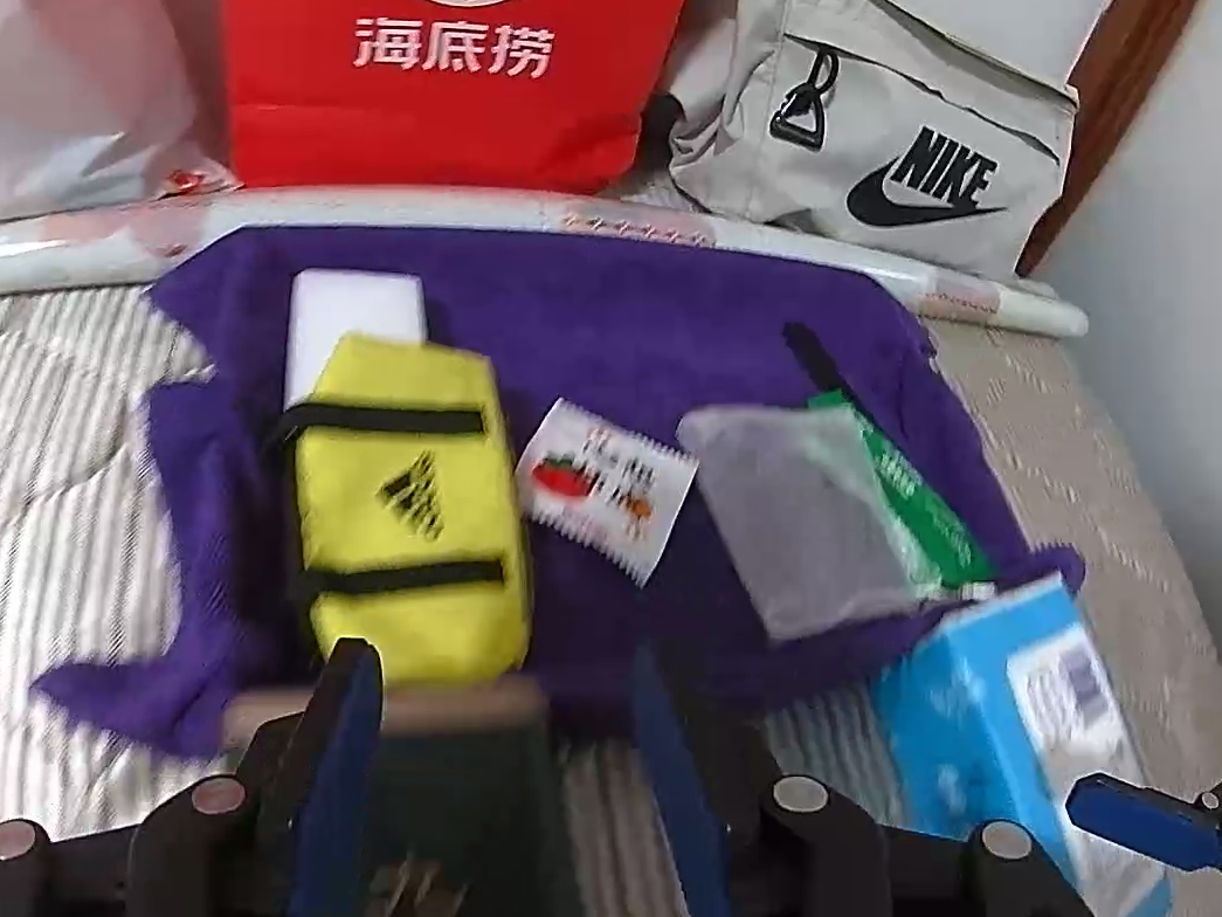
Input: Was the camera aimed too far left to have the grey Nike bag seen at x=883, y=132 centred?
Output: Yes
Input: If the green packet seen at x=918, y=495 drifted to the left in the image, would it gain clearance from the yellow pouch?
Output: No
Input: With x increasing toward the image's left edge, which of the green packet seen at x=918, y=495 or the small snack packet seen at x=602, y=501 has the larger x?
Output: The small snack packet
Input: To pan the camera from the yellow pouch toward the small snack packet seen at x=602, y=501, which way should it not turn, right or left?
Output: Left
